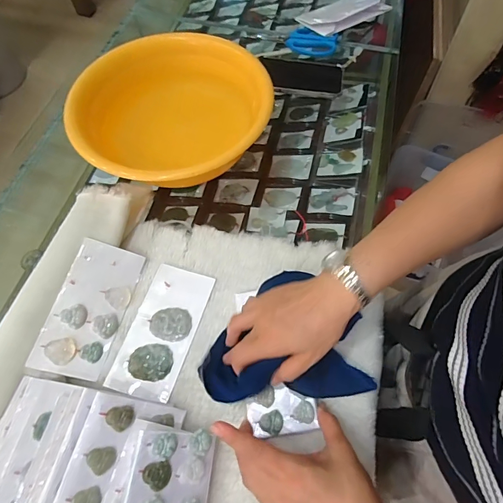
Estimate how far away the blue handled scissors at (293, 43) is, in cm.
73.6
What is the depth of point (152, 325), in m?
0.455
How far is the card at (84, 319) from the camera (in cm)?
45.4
